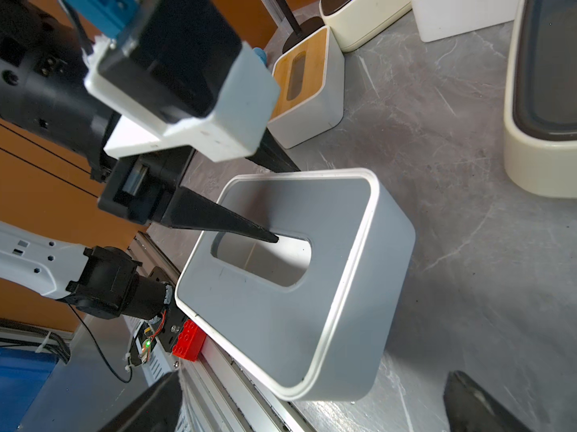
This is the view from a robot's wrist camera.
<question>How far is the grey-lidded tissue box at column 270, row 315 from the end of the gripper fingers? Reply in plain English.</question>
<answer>The Euclidean distance from the gripper fingertips to the grey-lidded tissue box at column 270, row 315 is 74 mm.</answer>
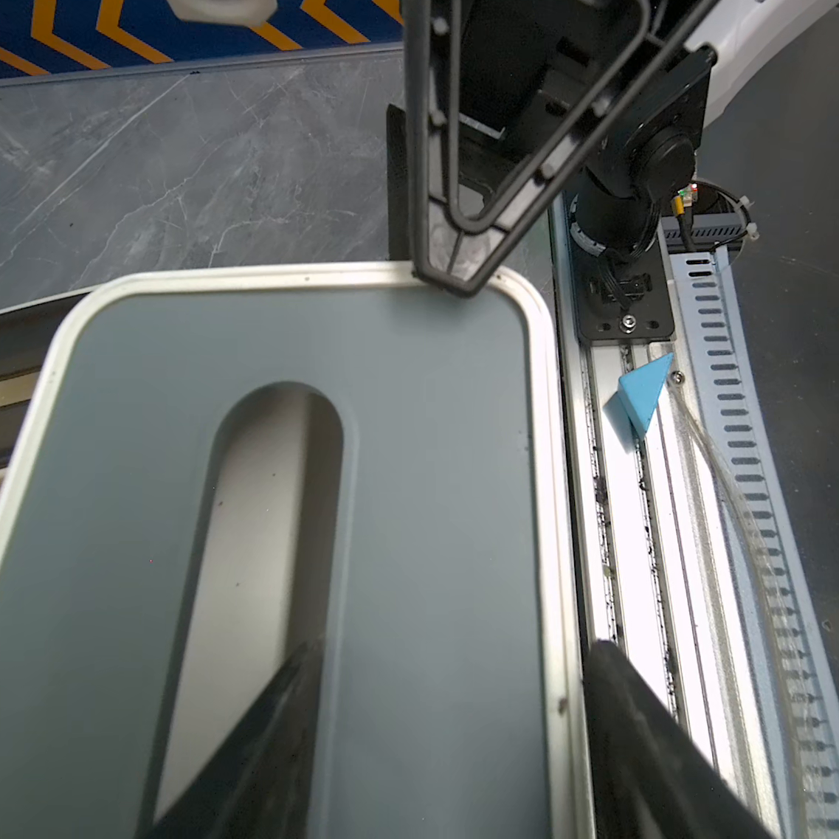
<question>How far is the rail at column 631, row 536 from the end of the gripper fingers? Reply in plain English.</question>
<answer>The Euclidean distance from the gripper fingertips to the rail at column 631, row 536 is 260 mm.</answer>
